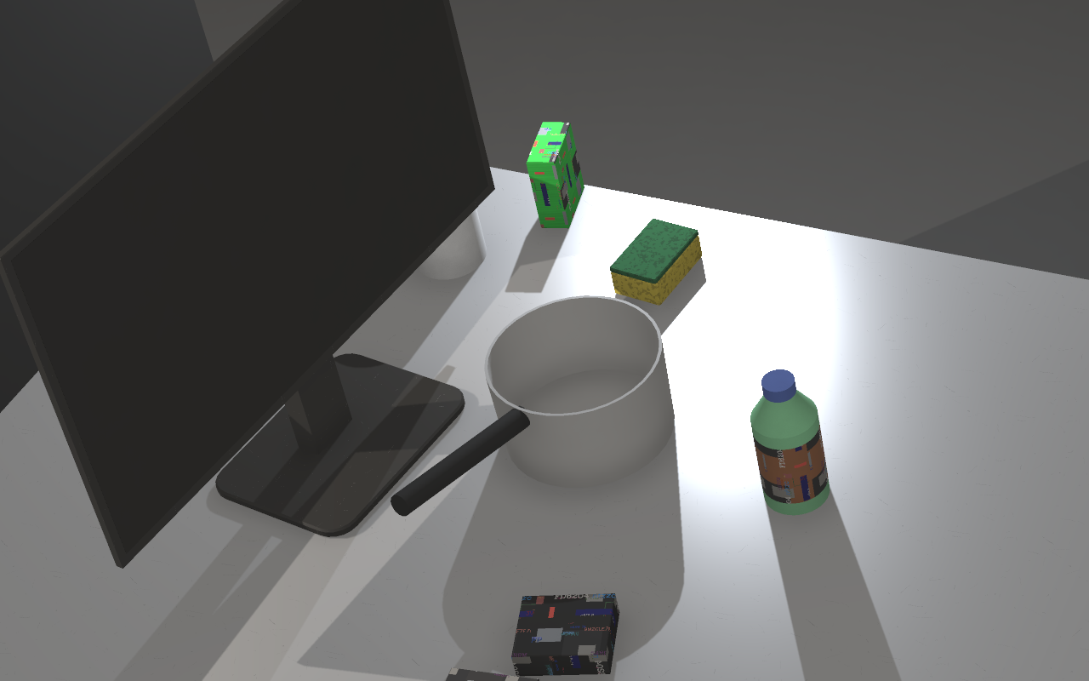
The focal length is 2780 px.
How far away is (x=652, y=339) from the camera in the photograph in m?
2.65

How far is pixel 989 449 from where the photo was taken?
2556 millimetres

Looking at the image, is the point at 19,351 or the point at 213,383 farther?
the point at 19,351

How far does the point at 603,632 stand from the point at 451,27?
62.8cm

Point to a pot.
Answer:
[564, 378]

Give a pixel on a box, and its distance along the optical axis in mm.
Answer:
(555, 174), 2873 mm

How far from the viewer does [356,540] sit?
2617 millimetres

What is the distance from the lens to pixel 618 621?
2475 millimetres

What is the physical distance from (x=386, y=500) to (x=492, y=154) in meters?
1.50

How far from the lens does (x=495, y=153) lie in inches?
161.10

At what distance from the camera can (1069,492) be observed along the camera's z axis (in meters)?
2.50

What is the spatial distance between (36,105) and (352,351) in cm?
42.7

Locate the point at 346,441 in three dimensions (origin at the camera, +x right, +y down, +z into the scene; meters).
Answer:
(-0.193, 0.098, 2.712)

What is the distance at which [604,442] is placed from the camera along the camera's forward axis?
258.0 centimetres

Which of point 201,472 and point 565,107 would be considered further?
point 565,107

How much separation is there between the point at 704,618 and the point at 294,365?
465 millimetres

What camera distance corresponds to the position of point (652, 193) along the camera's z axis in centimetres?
395.1

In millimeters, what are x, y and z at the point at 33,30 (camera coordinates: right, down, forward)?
(-528, -320, 2873)

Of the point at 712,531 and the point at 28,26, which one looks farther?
the point at 28,26
